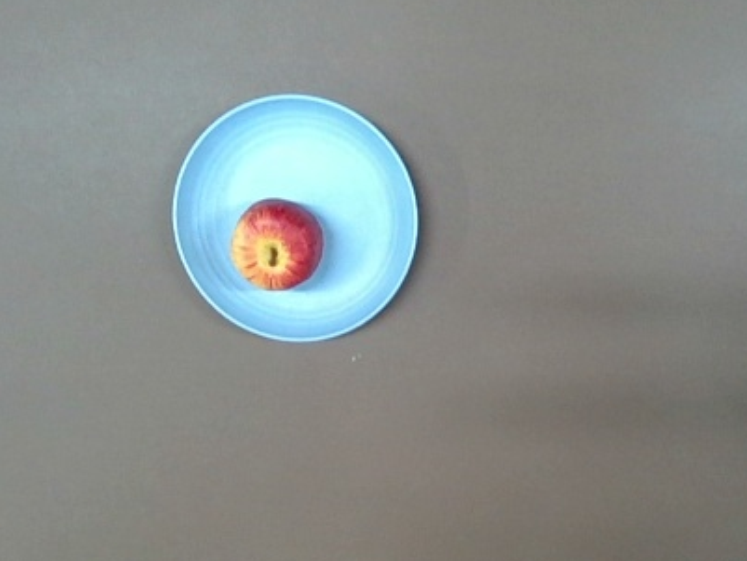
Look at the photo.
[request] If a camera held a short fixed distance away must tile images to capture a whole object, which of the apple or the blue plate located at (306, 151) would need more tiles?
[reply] the blue plate
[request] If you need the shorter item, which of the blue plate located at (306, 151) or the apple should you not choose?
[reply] the blue plate
